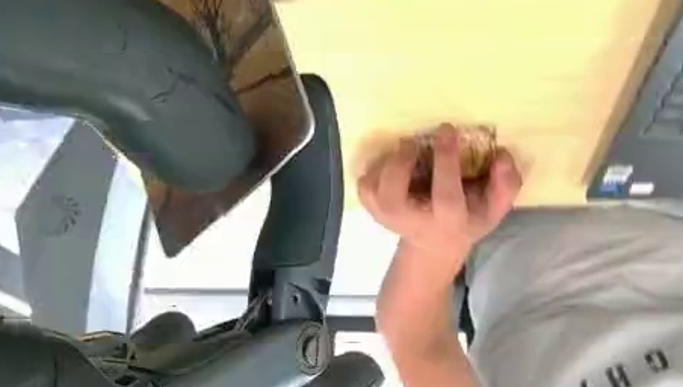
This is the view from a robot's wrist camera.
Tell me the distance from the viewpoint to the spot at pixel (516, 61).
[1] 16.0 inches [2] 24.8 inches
1
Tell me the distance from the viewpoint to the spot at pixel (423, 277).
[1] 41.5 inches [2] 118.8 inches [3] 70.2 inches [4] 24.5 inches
4
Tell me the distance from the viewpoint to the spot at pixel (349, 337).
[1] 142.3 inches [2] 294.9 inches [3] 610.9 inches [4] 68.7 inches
1
